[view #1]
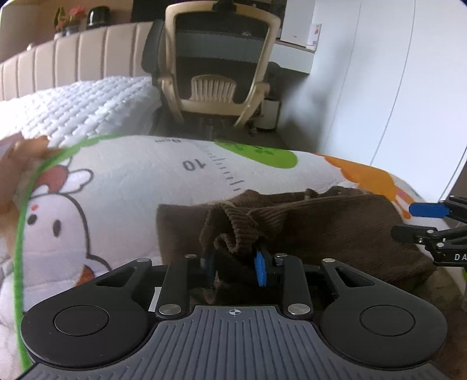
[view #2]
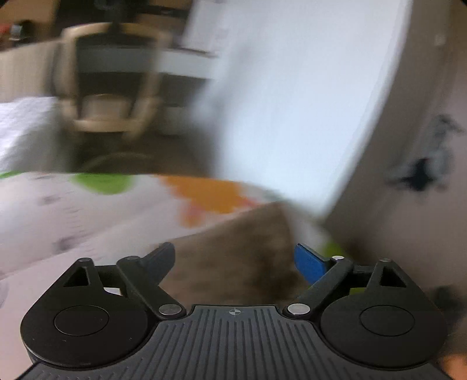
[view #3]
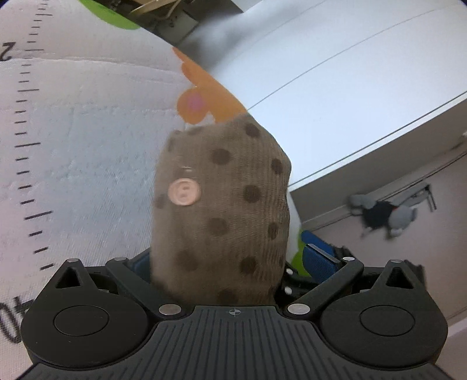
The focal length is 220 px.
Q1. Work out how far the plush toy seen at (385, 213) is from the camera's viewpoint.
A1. approximately 0.833 m

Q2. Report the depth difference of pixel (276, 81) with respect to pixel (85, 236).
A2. approximately 0.691 m

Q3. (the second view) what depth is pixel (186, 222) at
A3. approximately 0.367 m

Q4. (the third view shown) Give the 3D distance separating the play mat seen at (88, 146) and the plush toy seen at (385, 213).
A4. approximately 1.087 m

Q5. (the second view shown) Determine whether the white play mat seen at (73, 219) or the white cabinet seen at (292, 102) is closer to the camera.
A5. the white play mat

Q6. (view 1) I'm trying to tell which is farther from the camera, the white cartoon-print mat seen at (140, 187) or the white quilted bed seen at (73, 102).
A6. the white quilted bed

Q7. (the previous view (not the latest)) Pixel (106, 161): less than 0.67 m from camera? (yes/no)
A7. no

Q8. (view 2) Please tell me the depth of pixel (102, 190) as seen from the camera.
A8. approximately 0.343 m

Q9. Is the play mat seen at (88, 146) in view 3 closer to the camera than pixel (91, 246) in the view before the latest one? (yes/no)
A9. yes

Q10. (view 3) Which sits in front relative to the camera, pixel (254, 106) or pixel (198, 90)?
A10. pixel (198, 90)

